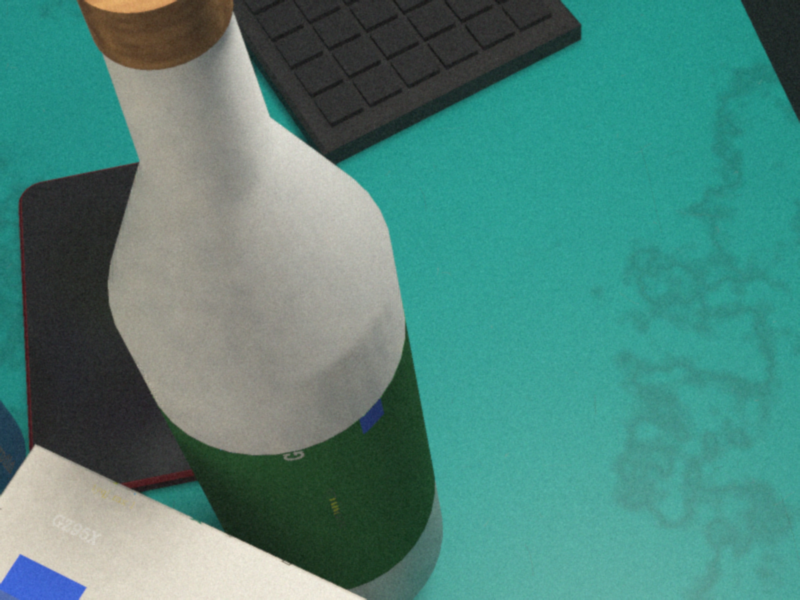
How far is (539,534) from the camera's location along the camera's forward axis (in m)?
0.535

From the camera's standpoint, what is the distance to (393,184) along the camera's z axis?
24.50 inches

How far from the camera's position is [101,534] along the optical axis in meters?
0.392

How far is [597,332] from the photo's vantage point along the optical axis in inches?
22.67

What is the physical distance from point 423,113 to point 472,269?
80 mm

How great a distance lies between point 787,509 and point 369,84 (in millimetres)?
250

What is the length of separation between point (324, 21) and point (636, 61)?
14.0cm

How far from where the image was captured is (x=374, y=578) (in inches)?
19.26

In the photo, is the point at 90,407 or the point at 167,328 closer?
the point at 167,328

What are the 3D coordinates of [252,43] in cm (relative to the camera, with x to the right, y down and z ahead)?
(-6.6, -11.5, 65.3)

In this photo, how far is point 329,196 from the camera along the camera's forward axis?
1.173 ft

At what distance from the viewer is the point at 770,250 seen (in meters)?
0.587

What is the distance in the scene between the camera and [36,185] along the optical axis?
630mm

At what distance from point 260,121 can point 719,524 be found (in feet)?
0.919

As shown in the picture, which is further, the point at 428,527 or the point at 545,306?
the point at 545,306

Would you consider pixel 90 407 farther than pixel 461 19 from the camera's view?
No

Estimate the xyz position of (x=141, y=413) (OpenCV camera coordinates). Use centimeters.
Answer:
(-10.1, 4.4, 56.8)

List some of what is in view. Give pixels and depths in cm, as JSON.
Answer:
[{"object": "bottle", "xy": [265, 310], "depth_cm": 35.1}]
